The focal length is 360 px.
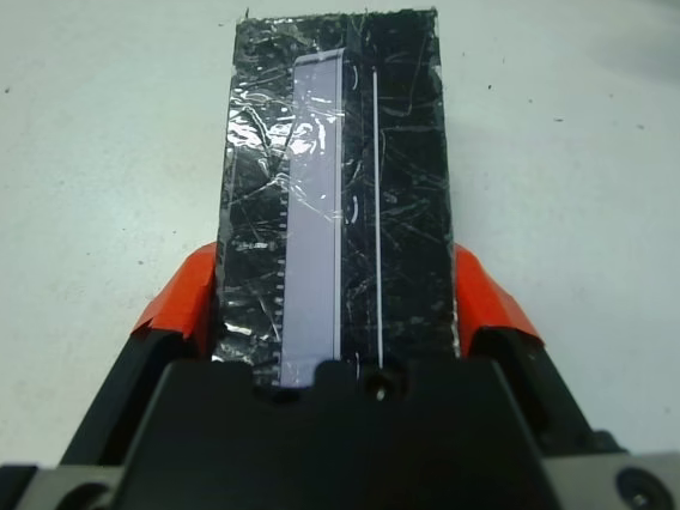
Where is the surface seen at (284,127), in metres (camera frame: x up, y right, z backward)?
(0.039, -0.017, -0.113)

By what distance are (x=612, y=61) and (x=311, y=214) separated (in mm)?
197

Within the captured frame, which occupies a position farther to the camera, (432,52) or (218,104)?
(218,104)

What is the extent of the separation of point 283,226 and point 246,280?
0.061ft

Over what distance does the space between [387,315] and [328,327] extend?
1.6 centimetres

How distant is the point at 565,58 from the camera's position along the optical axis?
19.5 cm

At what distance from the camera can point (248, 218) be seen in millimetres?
105

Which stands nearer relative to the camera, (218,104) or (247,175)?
(247,175)

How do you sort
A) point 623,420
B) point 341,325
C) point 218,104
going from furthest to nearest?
point 218,104
point 623,420
point 341,325

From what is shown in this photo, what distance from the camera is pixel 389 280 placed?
9.8 cm

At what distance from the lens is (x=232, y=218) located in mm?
106

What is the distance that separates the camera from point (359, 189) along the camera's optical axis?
106 millimetres

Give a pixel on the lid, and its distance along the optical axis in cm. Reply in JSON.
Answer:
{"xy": [331, 172], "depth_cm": 10.8}

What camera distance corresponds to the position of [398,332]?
9.4 centimetres

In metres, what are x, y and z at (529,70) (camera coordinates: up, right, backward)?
(0.094, 0.097, -0.192)

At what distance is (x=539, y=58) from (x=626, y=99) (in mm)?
48

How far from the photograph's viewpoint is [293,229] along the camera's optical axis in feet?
0.339

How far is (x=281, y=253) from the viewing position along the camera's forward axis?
101 mm
